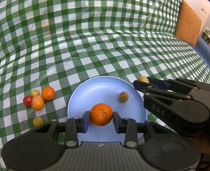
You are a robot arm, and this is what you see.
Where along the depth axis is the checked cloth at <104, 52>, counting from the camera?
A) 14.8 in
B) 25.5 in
A) 14.8 in
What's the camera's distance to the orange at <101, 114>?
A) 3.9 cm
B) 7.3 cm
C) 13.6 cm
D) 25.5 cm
C) 13.6 cm
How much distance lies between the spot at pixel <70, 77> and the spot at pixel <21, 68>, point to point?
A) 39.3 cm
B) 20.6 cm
B) 20.6 cm
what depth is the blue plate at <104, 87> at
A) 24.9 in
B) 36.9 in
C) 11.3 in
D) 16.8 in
C) 11.3 in
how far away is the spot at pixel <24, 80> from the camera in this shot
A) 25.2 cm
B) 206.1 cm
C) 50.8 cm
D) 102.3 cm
A) 25.2 cm
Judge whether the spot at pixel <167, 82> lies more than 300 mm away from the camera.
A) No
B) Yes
A) No
